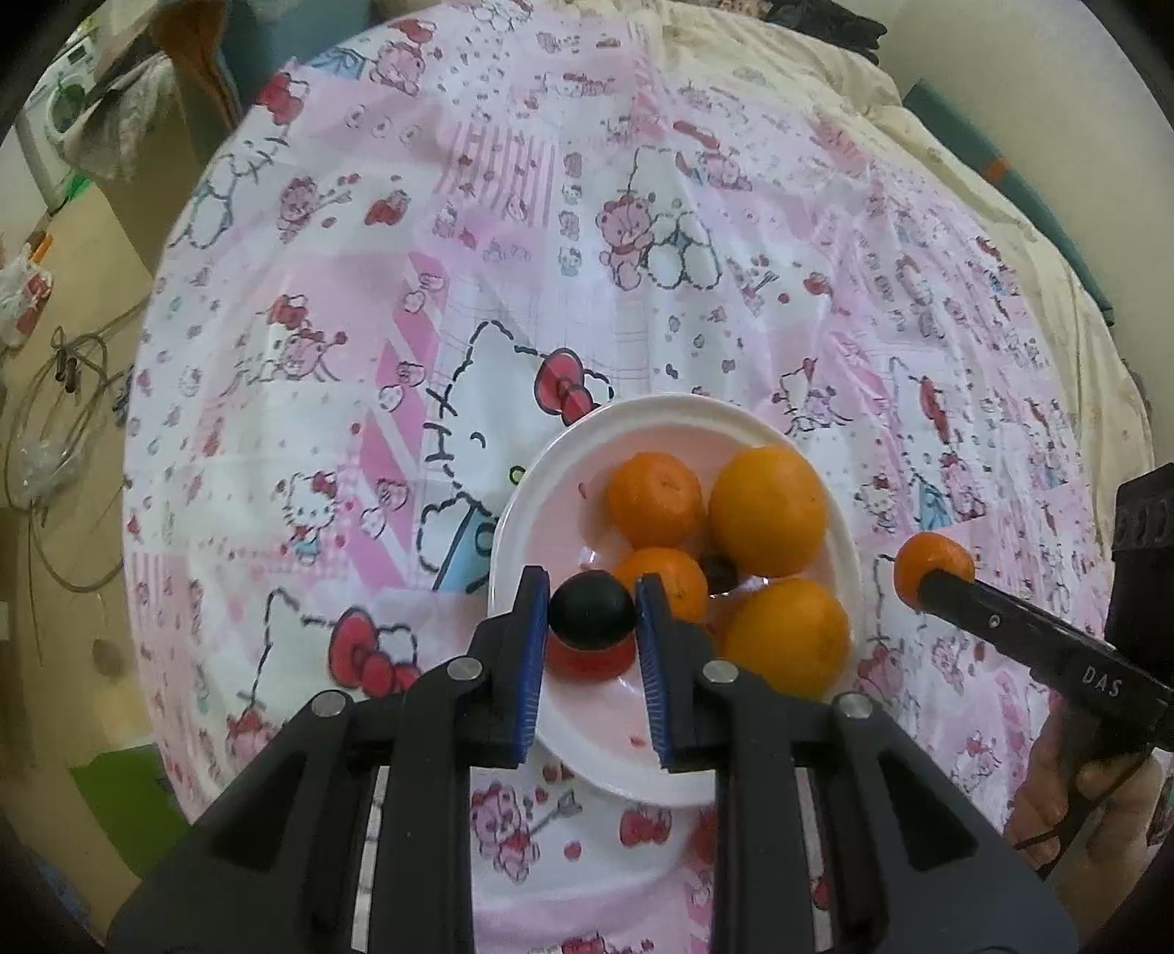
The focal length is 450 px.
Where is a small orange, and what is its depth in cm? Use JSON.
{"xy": [654, 494], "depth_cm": 19.6}
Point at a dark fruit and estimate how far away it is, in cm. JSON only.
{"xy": [593, 610], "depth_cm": 11.0}
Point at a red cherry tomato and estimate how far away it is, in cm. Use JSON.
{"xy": [569, 664], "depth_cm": 17.1}
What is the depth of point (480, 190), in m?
0.243
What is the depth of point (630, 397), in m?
0.215
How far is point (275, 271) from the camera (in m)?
0.189
